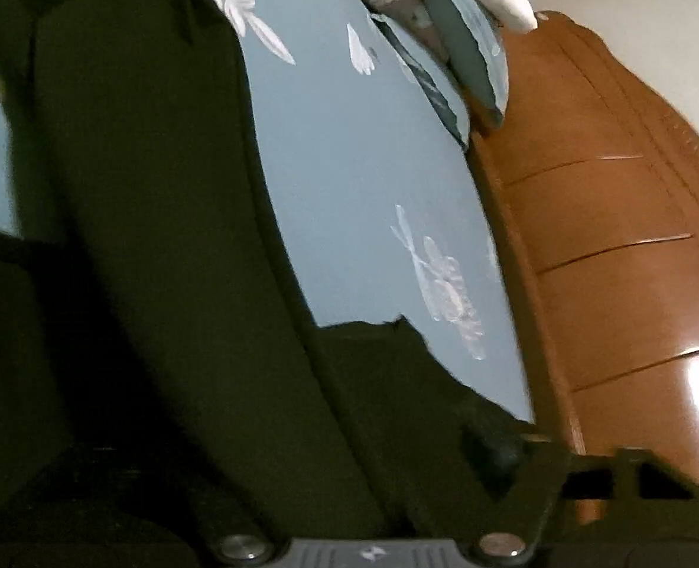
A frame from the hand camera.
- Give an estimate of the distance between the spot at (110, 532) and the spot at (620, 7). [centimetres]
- ~206.8 cm
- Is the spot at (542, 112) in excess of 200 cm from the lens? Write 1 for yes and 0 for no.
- 0
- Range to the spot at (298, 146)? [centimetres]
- About 31.3 cm from the camera.
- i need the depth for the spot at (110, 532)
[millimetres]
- 58 mm, roughly.
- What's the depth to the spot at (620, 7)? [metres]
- Roughly 1.295 m.
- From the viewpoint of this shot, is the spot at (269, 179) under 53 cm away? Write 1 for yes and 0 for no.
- 1
